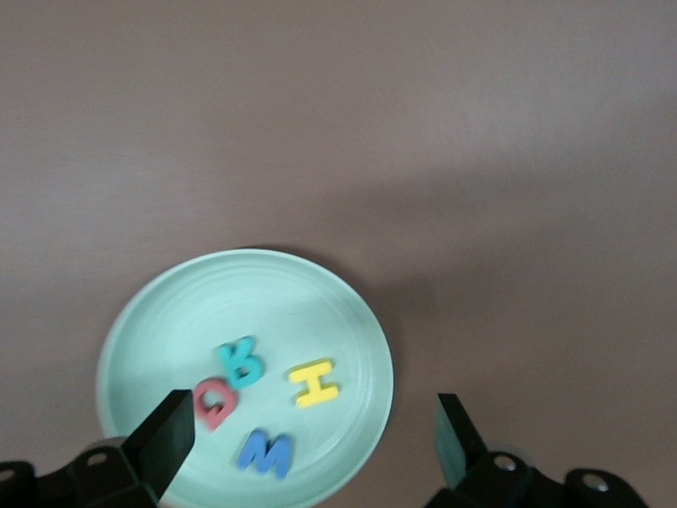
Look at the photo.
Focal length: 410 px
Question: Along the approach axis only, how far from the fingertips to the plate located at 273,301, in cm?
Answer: About 13.7 cm along the axis.

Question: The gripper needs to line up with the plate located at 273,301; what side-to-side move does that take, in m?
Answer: Best guess: 0.040 m to the left.

